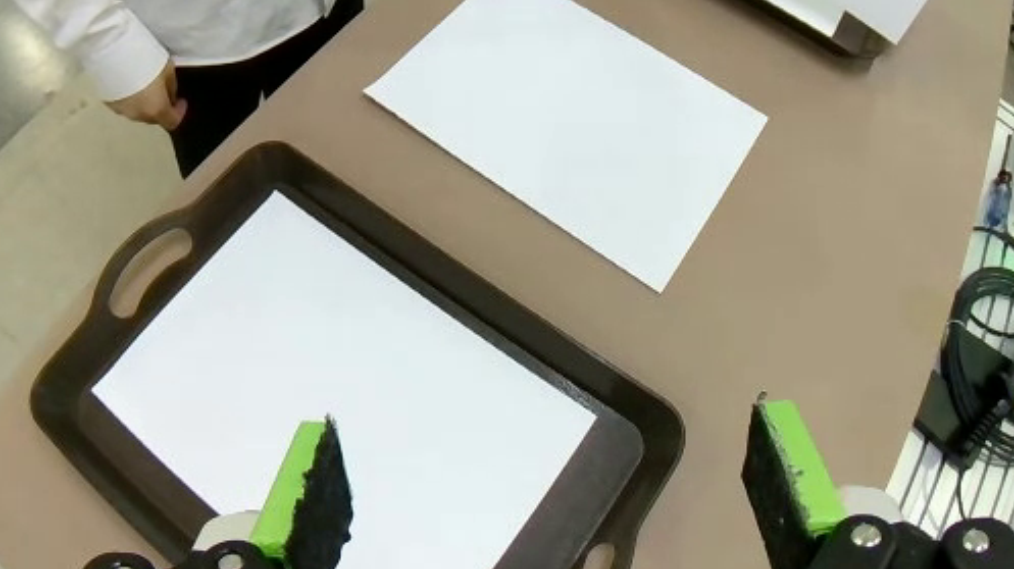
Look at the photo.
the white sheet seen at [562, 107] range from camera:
63.1 cm
